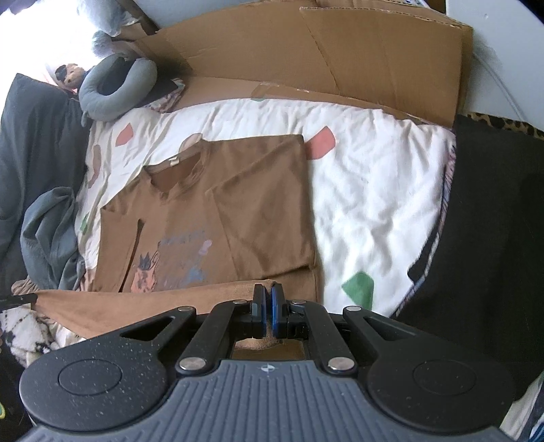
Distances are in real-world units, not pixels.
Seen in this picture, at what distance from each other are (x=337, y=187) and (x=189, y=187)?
11.22 inches

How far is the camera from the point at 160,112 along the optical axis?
65.7 cm

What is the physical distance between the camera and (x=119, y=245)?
0.530 m

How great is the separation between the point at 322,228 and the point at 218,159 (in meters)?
0.252

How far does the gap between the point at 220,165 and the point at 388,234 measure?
1.061 ft

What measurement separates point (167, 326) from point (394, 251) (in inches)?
12.03

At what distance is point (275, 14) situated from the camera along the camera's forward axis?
31.5cm

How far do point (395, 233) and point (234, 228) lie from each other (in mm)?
247

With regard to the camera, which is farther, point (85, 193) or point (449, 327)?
point (85, 193)

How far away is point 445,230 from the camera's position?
203 millimetres

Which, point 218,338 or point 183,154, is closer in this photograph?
point 218,338

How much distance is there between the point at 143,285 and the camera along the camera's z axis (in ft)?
1.486

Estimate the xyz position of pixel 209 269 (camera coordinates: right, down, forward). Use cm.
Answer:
(-10.0, 6.9, 40.4)

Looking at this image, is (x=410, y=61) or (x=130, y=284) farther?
(x=130, y=284)

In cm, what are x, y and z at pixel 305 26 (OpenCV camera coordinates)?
(5.5, -32.1, 30.5)

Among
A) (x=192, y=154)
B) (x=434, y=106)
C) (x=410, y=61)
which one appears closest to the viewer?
(x=410, y=61)

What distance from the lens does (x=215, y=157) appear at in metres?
0.481

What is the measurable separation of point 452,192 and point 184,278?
1.354 ft

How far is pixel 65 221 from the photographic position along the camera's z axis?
2.023 feet

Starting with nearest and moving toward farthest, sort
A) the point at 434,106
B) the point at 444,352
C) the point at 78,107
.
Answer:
the point at 444,352 → the point at 434,106 → the point at 78,107

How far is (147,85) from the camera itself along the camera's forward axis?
2.044ft

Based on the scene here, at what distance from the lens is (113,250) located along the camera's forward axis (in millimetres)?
536

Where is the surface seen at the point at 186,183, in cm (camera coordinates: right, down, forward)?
(-17.1, -9.0, 48.8)
